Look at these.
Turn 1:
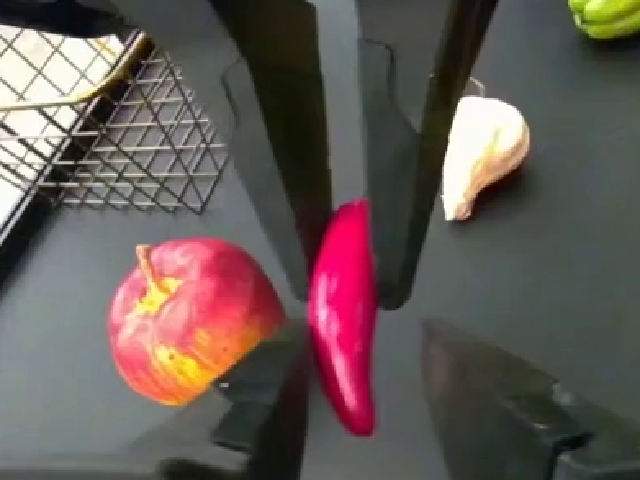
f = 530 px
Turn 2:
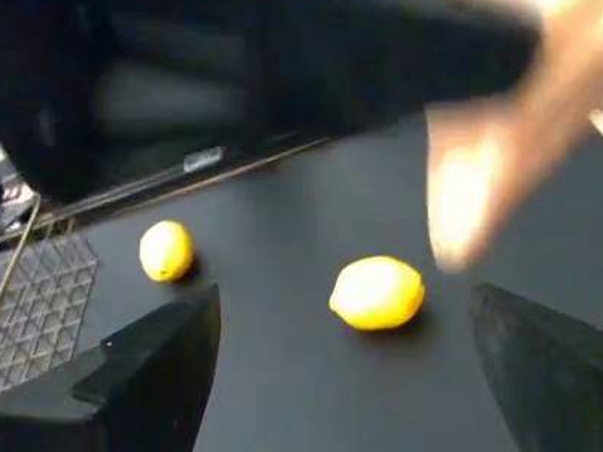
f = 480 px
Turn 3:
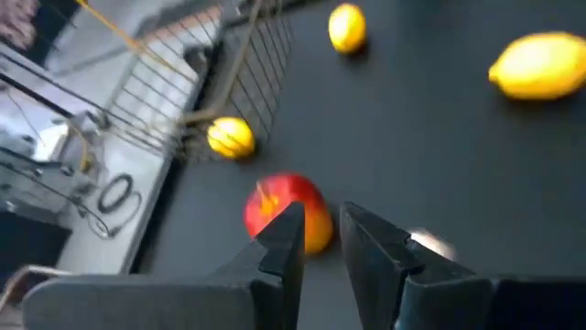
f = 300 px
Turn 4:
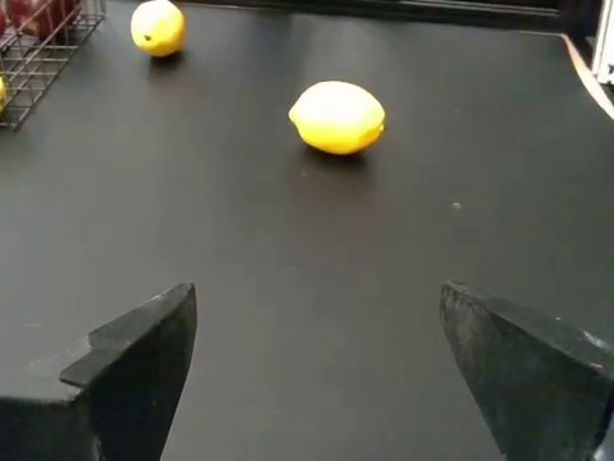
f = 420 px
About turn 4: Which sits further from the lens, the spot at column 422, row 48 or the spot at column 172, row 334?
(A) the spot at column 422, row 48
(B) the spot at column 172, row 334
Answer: (A) the spot at column 422, row 48
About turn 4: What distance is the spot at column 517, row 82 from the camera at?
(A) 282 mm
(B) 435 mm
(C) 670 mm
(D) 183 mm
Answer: (B) 435 mm
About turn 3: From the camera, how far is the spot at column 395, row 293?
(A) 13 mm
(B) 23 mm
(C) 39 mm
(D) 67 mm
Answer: (D) 67 mm
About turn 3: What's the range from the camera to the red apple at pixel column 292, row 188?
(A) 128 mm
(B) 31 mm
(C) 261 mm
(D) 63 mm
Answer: (C) 261 mm
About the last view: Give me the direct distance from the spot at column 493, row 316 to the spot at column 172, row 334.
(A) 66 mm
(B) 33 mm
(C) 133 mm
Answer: (A) 66 mm
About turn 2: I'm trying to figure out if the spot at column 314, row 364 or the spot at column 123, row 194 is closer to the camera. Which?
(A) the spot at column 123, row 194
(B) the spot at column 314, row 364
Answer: (B) the spot at column 314, row 364
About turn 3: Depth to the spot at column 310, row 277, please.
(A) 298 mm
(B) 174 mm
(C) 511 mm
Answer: (A) 298 mm
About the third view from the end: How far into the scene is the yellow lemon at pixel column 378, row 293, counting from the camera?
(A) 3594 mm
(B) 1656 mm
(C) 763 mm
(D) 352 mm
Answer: (D) 352 mm
